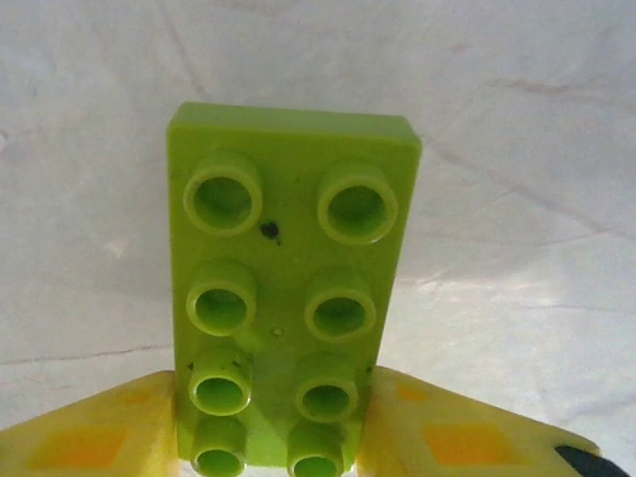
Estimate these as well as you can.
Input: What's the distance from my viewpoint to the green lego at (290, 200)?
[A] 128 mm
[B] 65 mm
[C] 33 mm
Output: [B] 65 mm
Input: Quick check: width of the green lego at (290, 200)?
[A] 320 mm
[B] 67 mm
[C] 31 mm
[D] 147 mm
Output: [C] 31 mm
